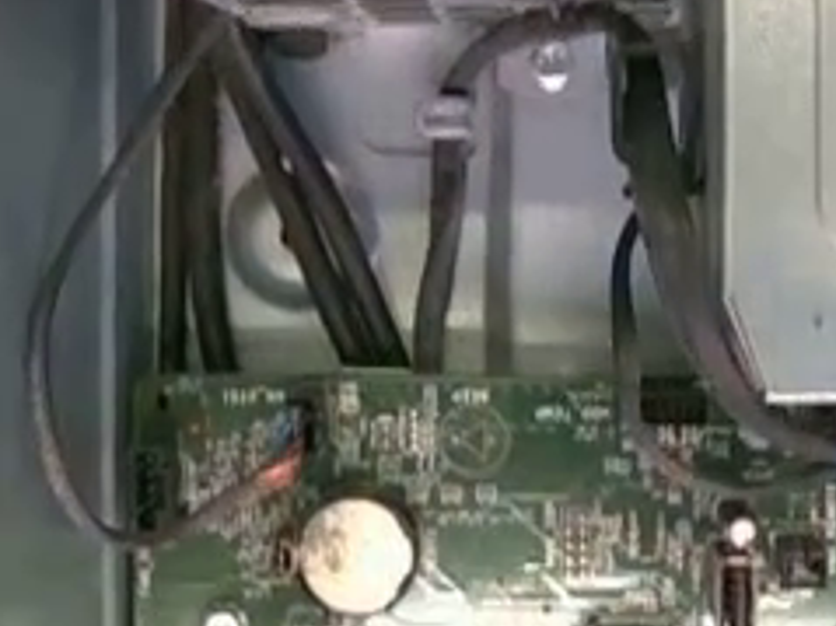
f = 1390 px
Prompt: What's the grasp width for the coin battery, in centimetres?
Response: 2.1 centimeters

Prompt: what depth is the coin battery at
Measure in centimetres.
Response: 23.8 centimeters

